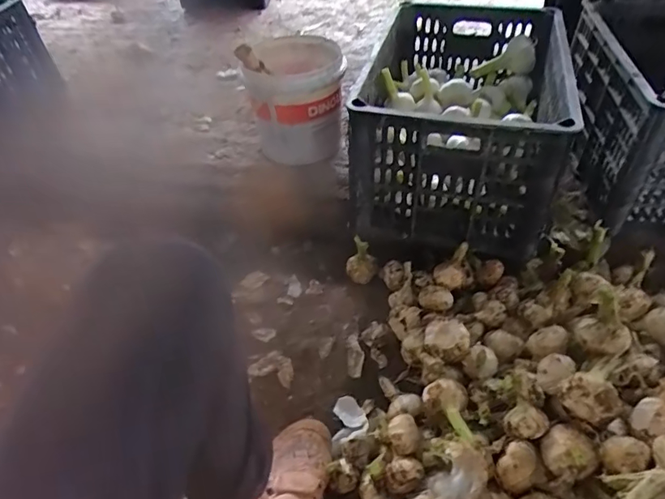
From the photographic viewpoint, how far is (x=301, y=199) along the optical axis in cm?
105.7

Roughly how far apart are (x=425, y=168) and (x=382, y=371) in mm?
307

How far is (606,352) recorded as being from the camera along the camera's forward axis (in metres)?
0.574

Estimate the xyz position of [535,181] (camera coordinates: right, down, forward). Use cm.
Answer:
(27.1, -9.2, 63.6)

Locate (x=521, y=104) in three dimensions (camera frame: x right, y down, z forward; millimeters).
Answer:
(346, -265, 870)

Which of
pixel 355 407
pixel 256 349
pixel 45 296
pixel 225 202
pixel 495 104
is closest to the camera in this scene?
pixel 355 407

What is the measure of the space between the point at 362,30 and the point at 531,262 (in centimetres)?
93.0

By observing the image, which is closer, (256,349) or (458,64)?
(256,349)

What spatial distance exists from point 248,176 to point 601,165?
695 mm

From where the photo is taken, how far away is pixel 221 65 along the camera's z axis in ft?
4.419

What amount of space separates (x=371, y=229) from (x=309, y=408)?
0.293 metres

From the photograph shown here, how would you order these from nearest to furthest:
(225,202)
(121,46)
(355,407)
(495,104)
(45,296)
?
(355,407) → (495,104) → (45,296) → (225,202) → (121,46)

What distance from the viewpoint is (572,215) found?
2.525ft

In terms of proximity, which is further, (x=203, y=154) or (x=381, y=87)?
(x=203, y=154)

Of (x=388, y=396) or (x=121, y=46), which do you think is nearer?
(x=388, y=396)

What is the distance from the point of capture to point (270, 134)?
955 millimetres

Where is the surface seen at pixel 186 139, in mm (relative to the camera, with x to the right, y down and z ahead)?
(-366, -275, 1191)

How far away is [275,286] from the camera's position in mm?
860

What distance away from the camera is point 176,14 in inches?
73.45

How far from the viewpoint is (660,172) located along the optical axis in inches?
25.95

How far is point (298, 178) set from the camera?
1.039 m

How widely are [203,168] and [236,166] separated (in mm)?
76

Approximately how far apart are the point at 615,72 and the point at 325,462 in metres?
0.721
